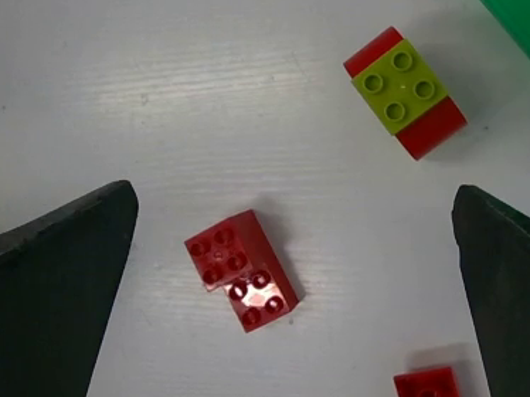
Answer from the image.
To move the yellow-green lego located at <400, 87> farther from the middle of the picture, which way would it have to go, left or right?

right

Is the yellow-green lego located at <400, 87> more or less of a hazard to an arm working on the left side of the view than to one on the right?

less

